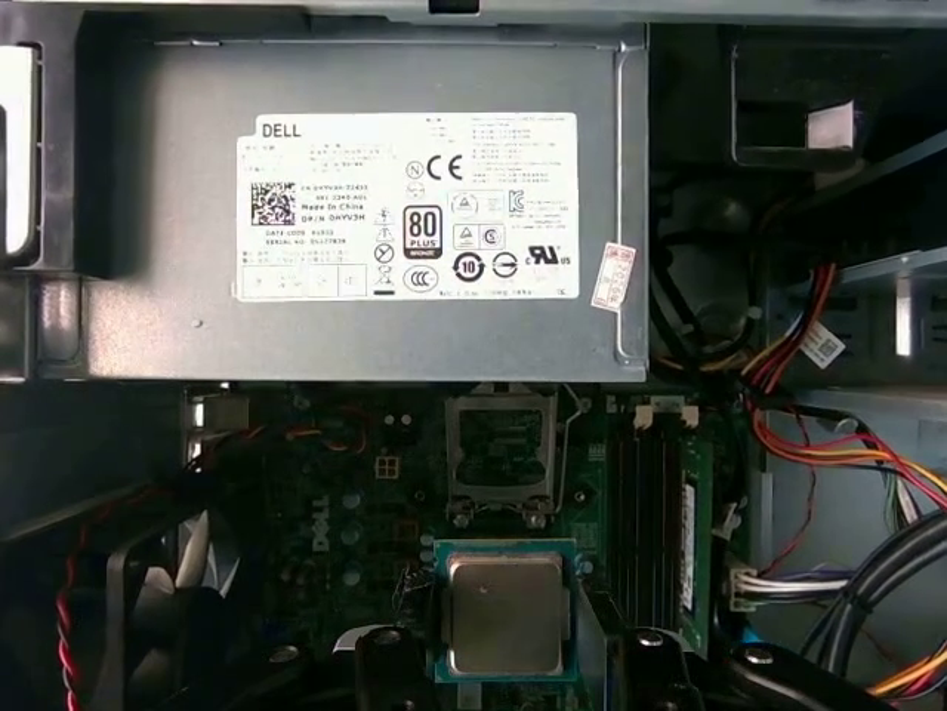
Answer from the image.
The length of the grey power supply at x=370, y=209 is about twelve centimetres.
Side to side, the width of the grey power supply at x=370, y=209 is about eight centimetres.
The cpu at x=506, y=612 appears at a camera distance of fifteen centimetres.
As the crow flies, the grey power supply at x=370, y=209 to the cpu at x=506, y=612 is eleven centimetres.
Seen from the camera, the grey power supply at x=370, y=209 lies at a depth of thirteen centimetres.
